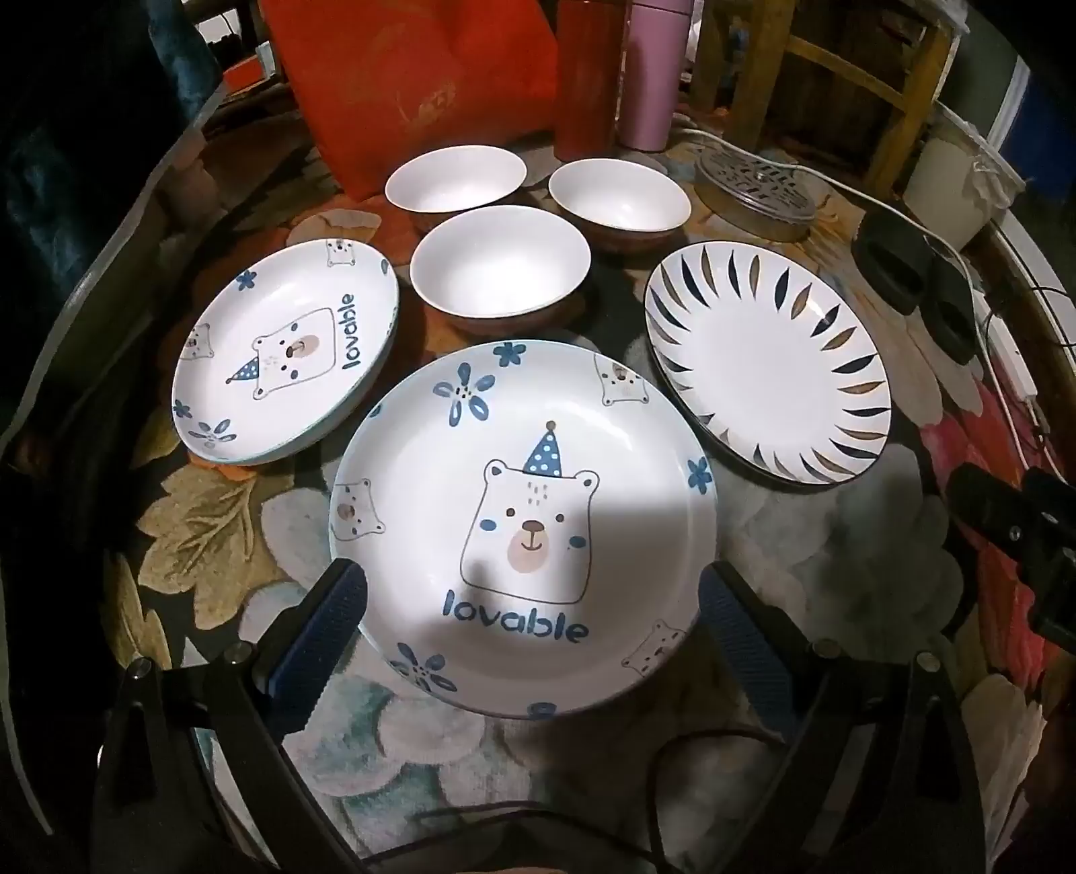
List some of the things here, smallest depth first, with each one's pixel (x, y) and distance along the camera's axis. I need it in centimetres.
1. white bowl: [500, 262]; 26.4 cm
2. white bowl: [635, 205]; 29.6 cm
3. white bowl: [440, 182]; 30.1 cm

